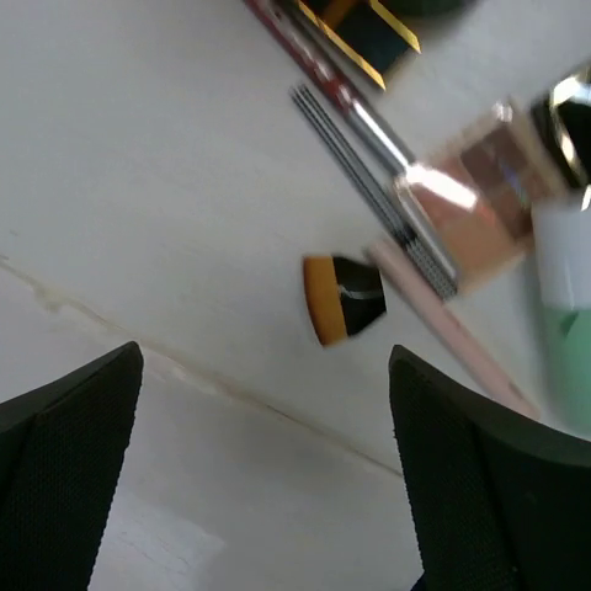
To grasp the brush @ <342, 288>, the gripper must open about 3.7 centimetres.
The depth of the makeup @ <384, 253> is 24.8 centimetres.
